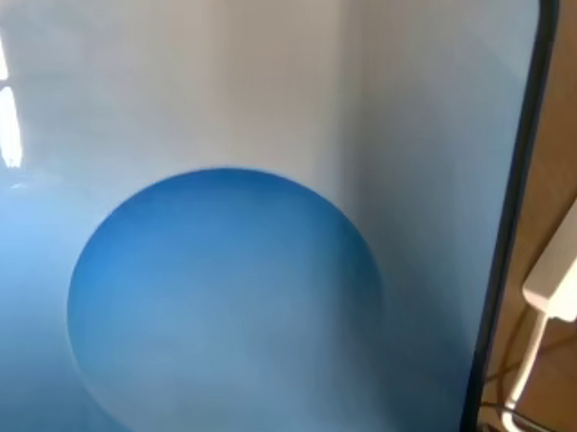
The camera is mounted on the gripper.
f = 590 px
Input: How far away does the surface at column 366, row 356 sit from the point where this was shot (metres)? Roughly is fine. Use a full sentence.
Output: The surface at column 366, row 356 appears at a camera distance of 0.09 m.
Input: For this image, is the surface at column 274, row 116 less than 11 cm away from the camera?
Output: Yes
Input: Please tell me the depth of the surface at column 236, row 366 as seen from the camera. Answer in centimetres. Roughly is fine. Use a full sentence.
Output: Seen from the camera, the surface at column 236, row 366 lies at a depth of 8 cm.
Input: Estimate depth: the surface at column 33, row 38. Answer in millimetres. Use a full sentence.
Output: Relative to the camera, the surface at column 33, row 38 sits at a depth of 69 mm.
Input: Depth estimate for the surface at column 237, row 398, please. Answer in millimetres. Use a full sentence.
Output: Along the camera's viewing axis, the surface at column 237, row 398 is 85 mm out.
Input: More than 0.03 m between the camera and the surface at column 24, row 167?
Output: Yes
